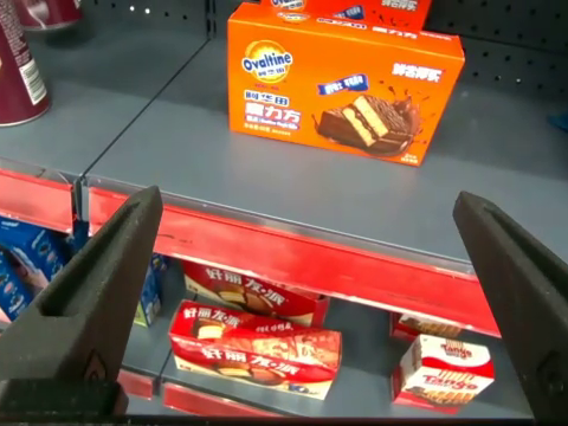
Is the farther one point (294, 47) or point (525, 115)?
point (525, 115)

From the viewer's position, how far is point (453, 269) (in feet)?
0.89

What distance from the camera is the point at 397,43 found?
28.8cm

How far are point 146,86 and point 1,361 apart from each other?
0.38m

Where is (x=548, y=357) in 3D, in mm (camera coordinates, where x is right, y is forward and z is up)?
(55, 80, -30)

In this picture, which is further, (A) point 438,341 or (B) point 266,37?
(A) point 438,341

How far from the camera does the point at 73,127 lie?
0.34m

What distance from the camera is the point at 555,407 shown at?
7.8 cm

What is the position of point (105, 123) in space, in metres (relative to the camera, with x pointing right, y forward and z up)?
(-0.161, 0.351, 0.082)

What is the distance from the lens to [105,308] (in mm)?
84

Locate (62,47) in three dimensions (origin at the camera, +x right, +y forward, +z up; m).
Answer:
(-0.254, 0.441, 0.189)

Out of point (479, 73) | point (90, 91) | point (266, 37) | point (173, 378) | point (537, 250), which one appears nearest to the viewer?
point (537, 250)

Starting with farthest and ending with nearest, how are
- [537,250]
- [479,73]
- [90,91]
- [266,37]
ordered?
[479,73] > [90,91] > [266,37] > [537,250]

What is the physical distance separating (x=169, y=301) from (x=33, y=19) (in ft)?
1.44

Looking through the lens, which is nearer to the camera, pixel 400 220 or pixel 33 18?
pixel 400 220

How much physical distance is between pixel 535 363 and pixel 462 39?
0.46 meters

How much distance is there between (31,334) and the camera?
0.07 meters

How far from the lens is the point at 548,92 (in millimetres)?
472

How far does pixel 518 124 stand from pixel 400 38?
0.22 m

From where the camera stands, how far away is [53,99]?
0.37m

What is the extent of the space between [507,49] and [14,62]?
1.645 feet

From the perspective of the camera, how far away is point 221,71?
439 mm

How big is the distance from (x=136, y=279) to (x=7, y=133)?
312mm
